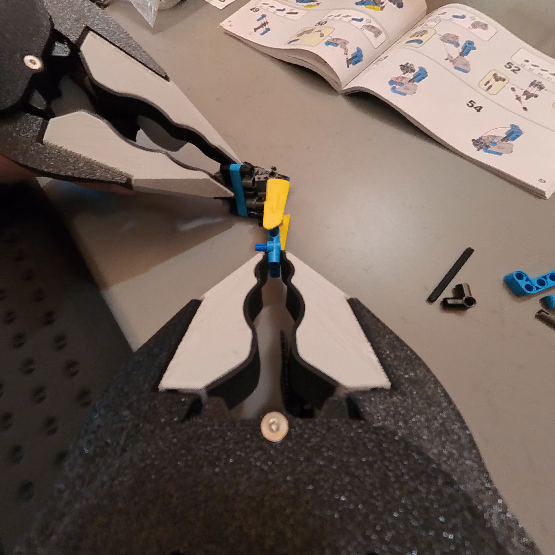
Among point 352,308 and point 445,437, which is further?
point 352,308

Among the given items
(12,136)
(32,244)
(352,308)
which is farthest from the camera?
(32,244)

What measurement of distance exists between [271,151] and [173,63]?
0.180m

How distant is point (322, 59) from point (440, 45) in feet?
0.332

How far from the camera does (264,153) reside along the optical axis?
0.209m

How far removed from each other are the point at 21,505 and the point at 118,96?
230mm

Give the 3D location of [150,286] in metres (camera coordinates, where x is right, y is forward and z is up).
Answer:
(-0.099, 0.182, -0.007)

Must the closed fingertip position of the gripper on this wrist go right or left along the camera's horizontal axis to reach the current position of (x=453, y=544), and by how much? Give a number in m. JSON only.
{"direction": "right", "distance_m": 0.029}

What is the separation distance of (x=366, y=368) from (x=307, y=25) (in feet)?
1.081

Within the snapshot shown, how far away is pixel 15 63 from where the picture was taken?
11.0 cm

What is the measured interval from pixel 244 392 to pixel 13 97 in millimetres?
171

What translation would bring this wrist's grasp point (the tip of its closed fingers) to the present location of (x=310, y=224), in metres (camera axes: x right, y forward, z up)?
(0.027, 0.030, 0.026)

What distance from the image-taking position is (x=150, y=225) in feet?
0.656

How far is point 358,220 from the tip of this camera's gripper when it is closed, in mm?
73

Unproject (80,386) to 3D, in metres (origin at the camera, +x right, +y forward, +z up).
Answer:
(-0.121, 0.144, -0.067)

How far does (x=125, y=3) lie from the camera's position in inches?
12.48

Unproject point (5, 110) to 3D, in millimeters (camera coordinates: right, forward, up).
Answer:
(-129, 110, 79)

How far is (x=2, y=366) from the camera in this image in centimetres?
15.3

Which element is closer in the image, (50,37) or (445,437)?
(445,437)

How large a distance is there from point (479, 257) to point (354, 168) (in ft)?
0.367

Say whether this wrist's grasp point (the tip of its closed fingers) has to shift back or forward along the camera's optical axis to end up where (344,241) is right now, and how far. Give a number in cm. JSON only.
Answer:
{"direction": "forward", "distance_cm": 2.2}

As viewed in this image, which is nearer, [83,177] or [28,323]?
[83,177]

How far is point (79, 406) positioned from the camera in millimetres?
140

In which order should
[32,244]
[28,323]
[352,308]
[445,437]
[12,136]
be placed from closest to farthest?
[445,437]
[352,308]
[12,136]
[28,323]
[32,244]

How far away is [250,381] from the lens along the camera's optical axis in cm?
7.4

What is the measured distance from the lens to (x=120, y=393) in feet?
0.202

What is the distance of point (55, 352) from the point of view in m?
0.152
